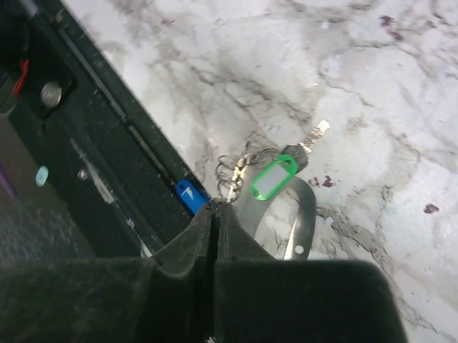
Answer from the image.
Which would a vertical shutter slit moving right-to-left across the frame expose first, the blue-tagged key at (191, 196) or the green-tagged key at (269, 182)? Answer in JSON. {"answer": "the green-tagged key"}
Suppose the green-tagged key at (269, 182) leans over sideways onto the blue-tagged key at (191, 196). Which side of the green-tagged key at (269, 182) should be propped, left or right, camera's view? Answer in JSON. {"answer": "left"}
